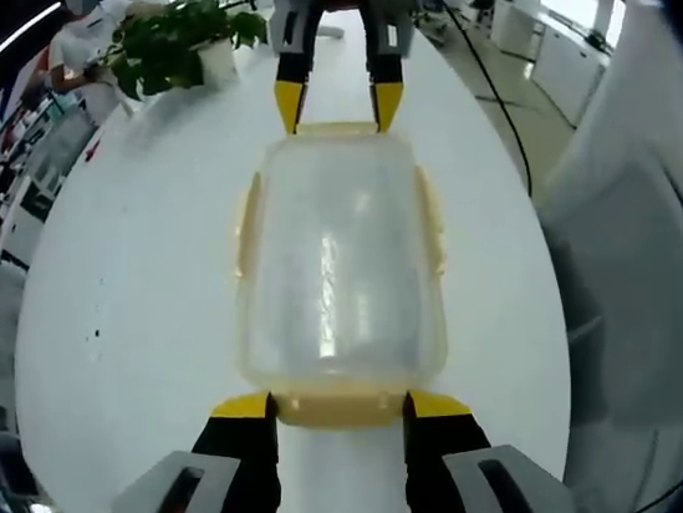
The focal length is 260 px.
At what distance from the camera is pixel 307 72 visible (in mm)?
159

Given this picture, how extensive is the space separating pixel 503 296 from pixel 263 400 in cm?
23.0

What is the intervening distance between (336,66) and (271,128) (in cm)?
23.3

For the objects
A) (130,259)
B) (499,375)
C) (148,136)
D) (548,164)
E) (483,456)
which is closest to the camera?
(483,456)

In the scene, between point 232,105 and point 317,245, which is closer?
point 317,245

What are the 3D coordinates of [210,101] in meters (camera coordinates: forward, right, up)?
(0.440, -0.274, 0.333)

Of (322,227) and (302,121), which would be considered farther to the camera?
(302,121)

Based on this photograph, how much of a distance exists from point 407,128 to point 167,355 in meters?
0.410

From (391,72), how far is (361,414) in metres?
0.215

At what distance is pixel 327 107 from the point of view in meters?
0.368

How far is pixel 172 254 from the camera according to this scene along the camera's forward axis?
0.279 meters

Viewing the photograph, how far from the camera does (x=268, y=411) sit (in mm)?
86

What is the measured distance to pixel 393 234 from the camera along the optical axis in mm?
193

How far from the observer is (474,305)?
0.725 feet

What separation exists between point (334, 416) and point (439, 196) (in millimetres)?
248

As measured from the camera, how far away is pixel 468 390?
0.189 metres

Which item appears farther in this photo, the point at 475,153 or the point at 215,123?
the point at 215,123

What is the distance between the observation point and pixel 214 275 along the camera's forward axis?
260 mm

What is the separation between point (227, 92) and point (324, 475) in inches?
25.47

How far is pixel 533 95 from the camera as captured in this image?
5.500ft

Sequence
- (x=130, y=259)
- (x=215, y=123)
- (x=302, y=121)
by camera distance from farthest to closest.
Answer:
(x=215, y=123)
(x=302, y=121)
(x=130, y=259)

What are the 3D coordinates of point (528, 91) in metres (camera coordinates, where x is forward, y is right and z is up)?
(1.701, 1.809, 1.635)

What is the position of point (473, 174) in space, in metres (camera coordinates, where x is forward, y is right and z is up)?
(0.286, 0.162, 0.102)
